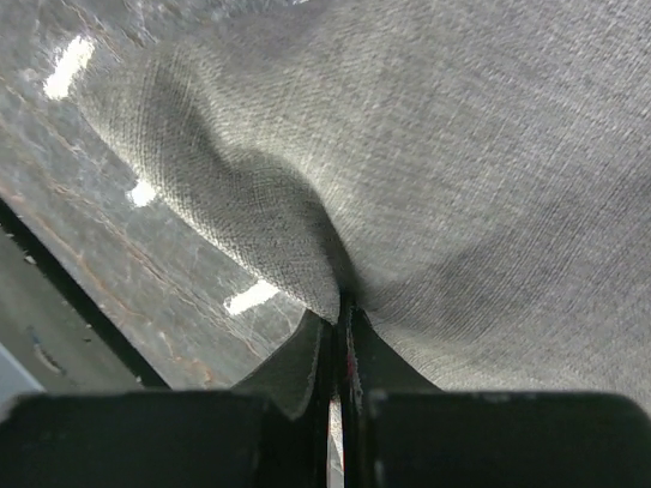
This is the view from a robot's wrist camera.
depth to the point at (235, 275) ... 19.3 cm
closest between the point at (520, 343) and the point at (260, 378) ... The point at (260, 378)
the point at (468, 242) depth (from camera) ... 12.0 cm
